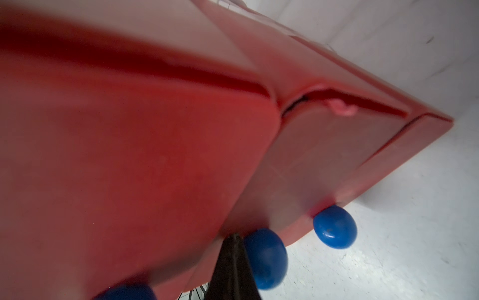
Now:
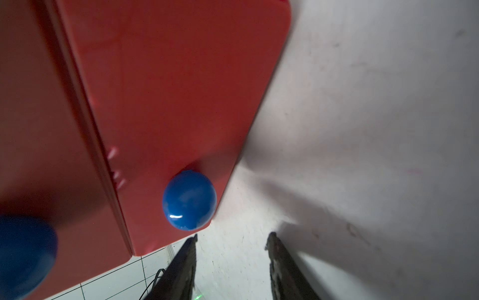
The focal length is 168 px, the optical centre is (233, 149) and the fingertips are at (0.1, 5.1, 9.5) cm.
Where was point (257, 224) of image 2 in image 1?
[368, 246]
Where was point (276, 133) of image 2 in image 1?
[407, 185]
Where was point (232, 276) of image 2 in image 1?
[317, 287]
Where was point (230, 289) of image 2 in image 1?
[313, 297]
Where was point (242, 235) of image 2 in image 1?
[344, 254]
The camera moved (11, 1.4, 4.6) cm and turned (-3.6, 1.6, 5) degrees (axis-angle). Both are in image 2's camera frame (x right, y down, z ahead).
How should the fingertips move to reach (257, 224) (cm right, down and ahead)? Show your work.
Same point in image 1: (368, 246)
Lens distortion: small
Without the rotation = (368, 246) rotated by (3.6, -1.6, -5) degrees = (364, 219)
Parallax in x = 364 − 257 = 107 px
Pixels from centre = 364 − 233 = 131 px
Depth = (focal length × move right − pixels from centre × move ahead) / parallax = (168 × 11 − 131 × 4.6) / 107 = (1848 − 602.6) / 107 = 1245.4 / 107 = 11.6 cm
Right of the camera ≈ 1.6 cm
Down from the camera ≈ 4.8 cm
Offset = (right, down, depth) − fingertips = (1.6, 4.8, 11.6) − (0.1, 5.1, 9.5) = (1.5, -0.3, 2.1) cm
Would the fingertips close on that exact spot? no
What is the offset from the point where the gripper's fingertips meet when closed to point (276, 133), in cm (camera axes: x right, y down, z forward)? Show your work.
Same point in image 1: (407, 185)
Lens distortion: small
Without the rotation = (407, 185) rotated by (3.6, -1.6, -5) degrees = (398, 159)
Parallax in x = 398 − 276 = 122 px
Pixels from centre = 398 − 233 = 165 px
Depth = (focal length × move right − pixels from centre × move ahead) / parallax = (168 × 11 − 165 × 4.6) / 122 = (1848 − 759) / 122 = 1089 / 122 = 8.9 cm
Right of the camera = (x − centre x) × depth / focal length = (276 − 233) × 8.9 / 168 = 2.3 cm
Down from the camera = (y − centre y) × depth / focal length = (133 − 149) × 8.9 / 168 = -0.8 cm
Offset = (right, down, depth) − fingertips = (2.3, -0.8, 8.9) − (0.1, 5.1, 9.5) = (2.2, -5.9, -0.6) cm
Would the fingertips close on that exact spot? no
